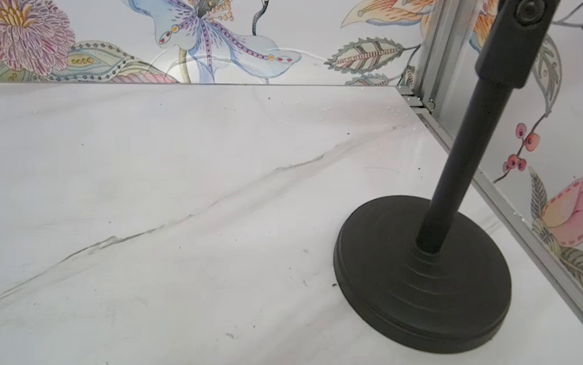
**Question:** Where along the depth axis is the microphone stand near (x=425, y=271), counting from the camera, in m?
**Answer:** 0.229 m or so.

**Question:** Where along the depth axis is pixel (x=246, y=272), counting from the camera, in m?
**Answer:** 0.240 m or so.

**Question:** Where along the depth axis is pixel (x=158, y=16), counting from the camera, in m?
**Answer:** 0.447 m or so.

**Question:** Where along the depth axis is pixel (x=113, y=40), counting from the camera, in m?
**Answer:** 0.449 m or so.

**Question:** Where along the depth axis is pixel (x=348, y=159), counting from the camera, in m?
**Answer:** 0.347 m or so.

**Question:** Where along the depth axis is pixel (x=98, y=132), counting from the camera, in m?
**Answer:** 0.346 m or so.

